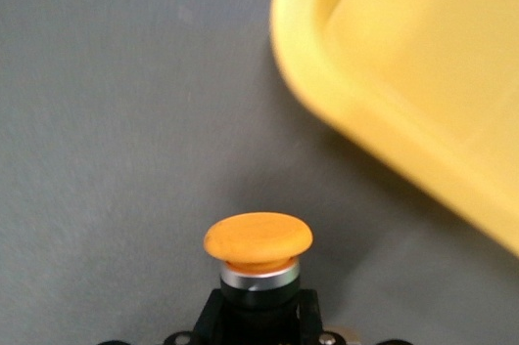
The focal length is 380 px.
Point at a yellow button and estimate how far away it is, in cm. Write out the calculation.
Location: (257, 242)
Endpoints: (204, 242), (311, 242)
Apparent span = 311 - 204 = 107 px
Physical span ≈ 3.9 cm
Distance = focal length * physical span / apparent span = 380 * 3.9 / 107 = 13.9 cm
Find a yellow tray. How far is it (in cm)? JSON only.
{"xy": [442, 55], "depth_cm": 16.0}
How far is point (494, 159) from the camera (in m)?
0.173
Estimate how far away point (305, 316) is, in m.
0.136
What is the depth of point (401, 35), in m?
0.156
